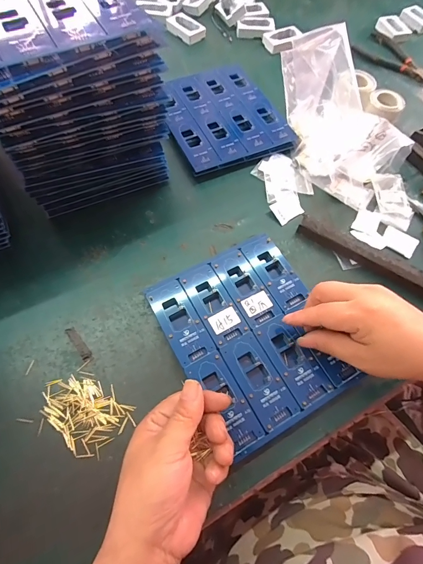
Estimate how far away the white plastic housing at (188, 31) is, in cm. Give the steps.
Opposite edges: (168, 17), (201, 40)
Physical span ≈ 7.4 cm
Span in pixels = √((201 − 168)² + (40 − 17)²) = 40 px
Focal length ≈ 320 px
Depth = focal length × physical span / span in pixels = 320 × 7.4 / 40 = 59.2 cm
